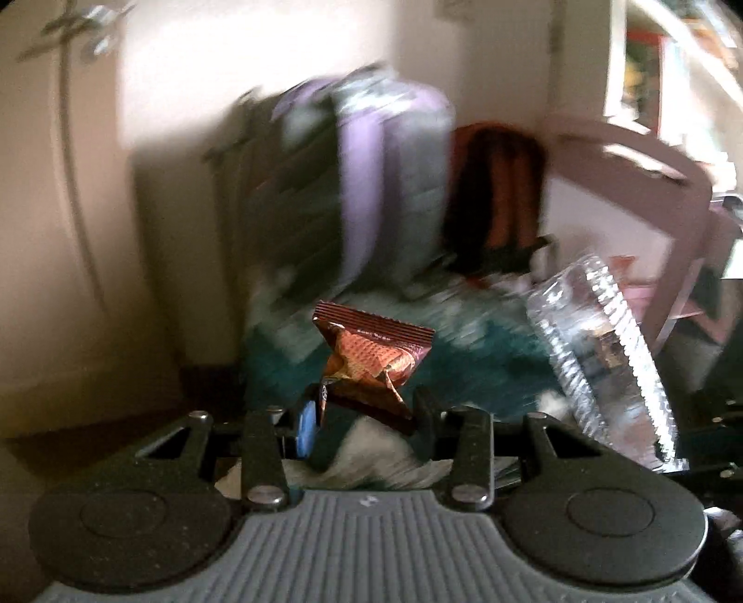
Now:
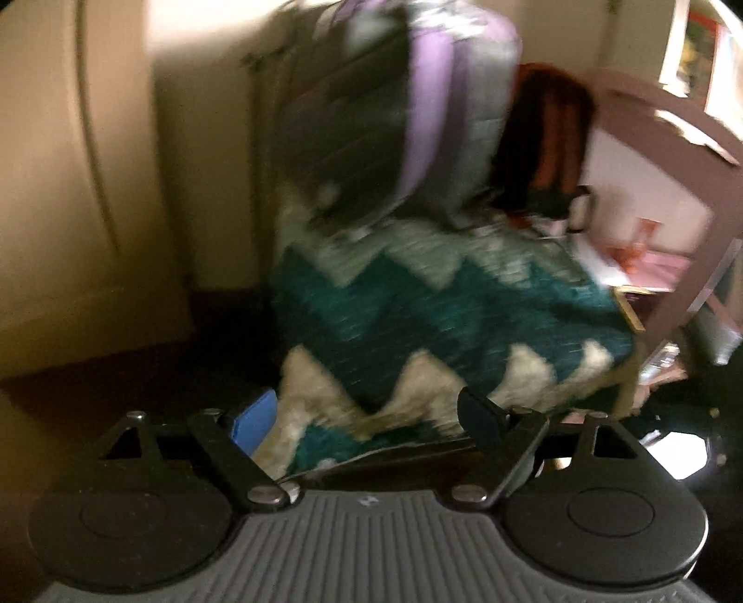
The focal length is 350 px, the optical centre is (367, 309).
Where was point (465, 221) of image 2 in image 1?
[420, 289]
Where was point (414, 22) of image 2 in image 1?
[342, 109]
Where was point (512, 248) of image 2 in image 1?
[469, 310]
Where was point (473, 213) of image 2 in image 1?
[428, 281]
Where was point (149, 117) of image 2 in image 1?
[130, 208]
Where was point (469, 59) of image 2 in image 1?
[399, 135]
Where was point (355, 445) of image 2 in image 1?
hidden
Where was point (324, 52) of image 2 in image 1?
[270, 147]
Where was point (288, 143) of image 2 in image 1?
[251, 230]
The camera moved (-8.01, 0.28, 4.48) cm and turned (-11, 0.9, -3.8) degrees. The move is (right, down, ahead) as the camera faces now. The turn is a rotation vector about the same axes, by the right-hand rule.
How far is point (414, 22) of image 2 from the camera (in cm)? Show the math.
Same point in image 1: (342, 109)
Lens distortion: too large to triangulate
Depth ~ 33.0 cm
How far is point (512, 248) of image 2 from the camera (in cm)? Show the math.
Same point in image 1: (469, 310)
Lens distortion: too large to triangulate
Depth ~ 60.9 cm
